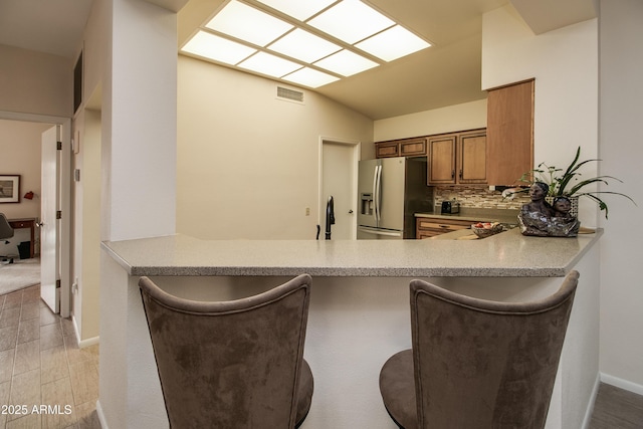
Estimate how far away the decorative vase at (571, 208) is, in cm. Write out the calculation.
Edge pixels: (545, 200), (579, 203)
Real span ≈ 21.3 cm
Span in the image = √((579 - 545)² + (203 - 200)²) = 34 px
Focal length ≈ 330 px
Distance from the camera = focal length × real span / span in the image = 330 × 21.3 / 34 = 206.7 cm
